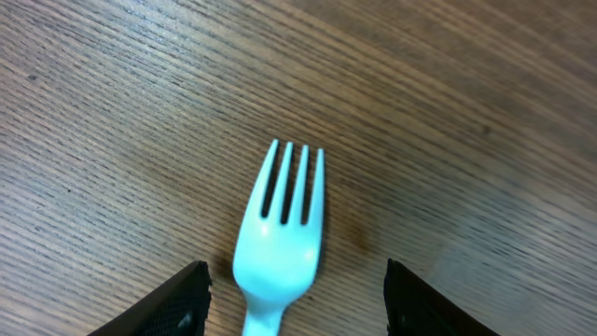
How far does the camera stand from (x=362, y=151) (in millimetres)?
100

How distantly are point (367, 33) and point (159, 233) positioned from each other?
3.72 inches

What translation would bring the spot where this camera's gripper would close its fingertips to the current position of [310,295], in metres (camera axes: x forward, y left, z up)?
(0.015, -0.005, -0.012)

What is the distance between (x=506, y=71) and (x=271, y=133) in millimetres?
79

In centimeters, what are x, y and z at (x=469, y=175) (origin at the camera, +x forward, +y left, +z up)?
(10.4, -5.9, -0.2)

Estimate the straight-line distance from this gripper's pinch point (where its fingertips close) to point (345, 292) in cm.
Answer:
2.6

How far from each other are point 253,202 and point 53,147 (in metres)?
0.066

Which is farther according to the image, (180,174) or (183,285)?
(180,174)

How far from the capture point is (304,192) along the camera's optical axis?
0.098 m

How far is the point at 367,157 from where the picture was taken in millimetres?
101

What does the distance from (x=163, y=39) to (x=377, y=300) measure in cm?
11.4

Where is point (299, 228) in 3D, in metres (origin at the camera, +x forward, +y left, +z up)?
(0.094, 0.000, -0.018)

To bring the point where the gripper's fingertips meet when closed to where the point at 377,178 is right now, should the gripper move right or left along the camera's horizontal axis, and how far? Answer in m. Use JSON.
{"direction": "right", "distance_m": 0.027}

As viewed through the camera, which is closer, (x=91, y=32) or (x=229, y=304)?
(x=91, y=32)

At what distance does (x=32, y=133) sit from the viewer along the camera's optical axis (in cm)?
9.4

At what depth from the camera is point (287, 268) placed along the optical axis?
0.313 feet

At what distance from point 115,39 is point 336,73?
6.8 centimetres

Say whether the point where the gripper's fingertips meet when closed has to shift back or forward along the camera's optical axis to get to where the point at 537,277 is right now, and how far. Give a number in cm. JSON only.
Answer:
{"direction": "forward", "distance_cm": 1.8}

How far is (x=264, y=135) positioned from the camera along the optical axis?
9.8 centimetres

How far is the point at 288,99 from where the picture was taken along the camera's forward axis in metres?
0.096

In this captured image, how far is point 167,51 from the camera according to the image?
0.091m

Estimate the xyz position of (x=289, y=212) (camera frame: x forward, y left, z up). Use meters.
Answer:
(0.099, 0.003, -0.014)

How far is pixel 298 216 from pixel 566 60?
10.1 centimetres

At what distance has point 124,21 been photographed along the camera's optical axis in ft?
0.292
